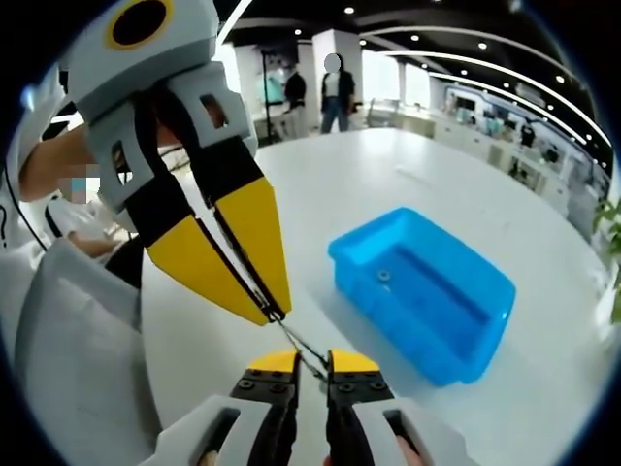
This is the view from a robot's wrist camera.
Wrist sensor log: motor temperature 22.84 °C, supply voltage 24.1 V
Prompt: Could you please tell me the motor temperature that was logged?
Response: The logged motor temperature is 22.84 °C.

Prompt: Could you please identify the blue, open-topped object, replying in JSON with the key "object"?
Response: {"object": "plastic bin"}

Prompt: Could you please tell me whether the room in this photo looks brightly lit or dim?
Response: The room looks brightly lit, with light strips and spots on the ceiling.

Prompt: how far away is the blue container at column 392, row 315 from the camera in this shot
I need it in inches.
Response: About 6.4 inches.

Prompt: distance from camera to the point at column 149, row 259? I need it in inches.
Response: About 10.8 inches.

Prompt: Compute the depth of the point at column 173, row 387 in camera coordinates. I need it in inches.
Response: About 5.2 inches.

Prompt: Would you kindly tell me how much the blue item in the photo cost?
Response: I'm sorry, but the photo can't tell me what it cost.

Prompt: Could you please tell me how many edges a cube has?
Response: 12 edges

